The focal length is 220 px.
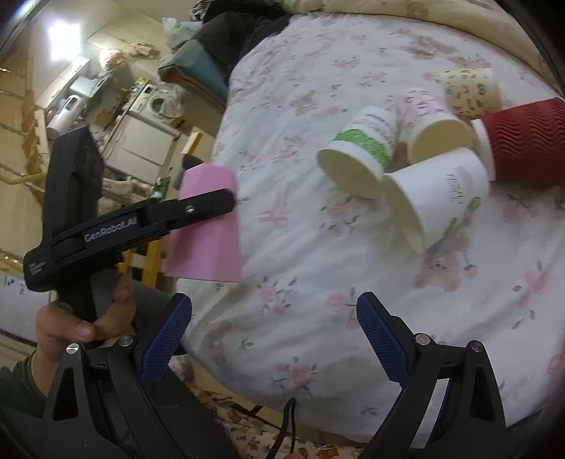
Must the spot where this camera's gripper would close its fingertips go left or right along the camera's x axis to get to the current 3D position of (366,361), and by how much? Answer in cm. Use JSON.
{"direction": "right", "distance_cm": 7.5}

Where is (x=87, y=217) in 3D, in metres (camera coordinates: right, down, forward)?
(-0.147, -0.014, 0.124)

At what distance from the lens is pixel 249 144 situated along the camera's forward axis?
0.358m

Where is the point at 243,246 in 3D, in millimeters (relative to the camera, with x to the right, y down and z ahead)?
(-40, 15, 288)

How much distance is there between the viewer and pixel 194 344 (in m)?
0.273

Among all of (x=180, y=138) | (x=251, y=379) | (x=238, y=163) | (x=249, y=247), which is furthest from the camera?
(x=180, y=138)

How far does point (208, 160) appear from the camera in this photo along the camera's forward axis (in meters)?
1.549

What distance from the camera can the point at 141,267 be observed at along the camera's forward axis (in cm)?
147.2

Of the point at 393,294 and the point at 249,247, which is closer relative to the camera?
the point at 393,294

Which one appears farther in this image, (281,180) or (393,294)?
(281,180)

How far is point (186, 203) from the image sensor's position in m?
0.133

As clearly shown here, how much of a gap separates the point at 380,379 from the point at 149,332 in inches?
6.56

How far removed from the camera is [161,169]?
2.257 metres

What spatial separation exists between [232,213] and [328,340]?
14.3 cm

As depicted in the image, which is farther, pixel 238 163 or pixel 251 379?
pixel 238 163

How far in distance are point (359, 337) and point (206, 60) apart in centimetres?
71.9

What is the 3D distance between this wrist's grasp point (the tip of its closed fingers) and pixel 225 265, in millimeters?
46

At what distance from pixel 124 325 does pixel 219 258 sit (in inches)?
3.78

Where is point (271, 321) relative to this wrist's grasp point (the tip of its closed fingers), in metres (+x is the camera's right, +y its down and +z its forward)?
(-0.004, 0.058, 0.095)

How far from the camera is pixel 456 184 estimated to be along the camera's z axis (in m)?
0.108

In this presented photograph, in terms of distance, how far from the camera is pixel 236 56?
550 millimetres

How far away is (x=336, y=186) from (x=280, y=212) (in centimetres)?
7.8

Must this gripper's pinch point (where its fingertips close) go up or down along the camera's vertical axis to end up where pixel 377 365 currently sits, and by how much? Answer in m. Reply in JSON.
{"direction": "down", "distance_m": 0.067}

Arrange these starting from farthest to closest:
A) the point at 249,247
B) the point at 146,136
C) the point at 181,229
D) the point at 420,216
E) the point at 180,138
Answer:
the point at 180,138
the point at 146,136
the point at 249,247
the point at 181,229
the point at 420,216

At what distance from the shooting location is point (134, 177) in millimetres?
1993

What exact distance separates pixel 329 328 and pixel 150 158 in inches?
104.53

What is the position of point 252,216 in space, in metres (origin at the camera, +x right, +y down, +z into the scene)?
(-0.029, -0.025, 0.297)
